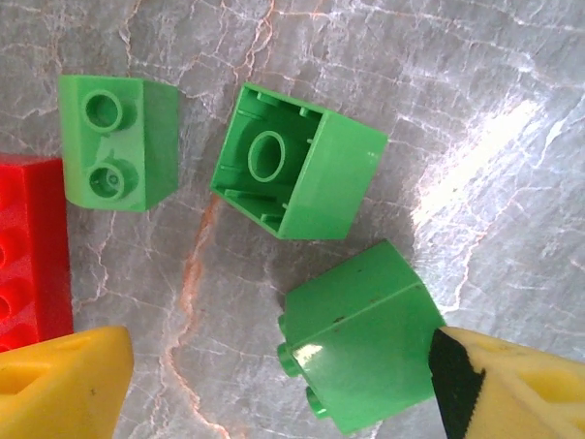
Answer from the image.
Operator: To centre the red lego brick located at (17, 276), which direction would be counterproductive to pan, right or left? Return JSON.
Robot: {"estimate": "right"}
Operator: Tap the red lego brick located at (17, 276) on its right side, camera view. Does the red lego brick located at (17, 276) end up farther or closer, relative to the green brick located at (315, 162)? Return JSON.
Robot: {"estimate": "farther"}
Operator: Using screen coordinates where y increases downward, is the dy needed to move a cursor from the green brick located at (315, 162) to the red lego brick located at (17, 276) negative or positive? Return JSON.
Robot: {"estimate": "positive"}
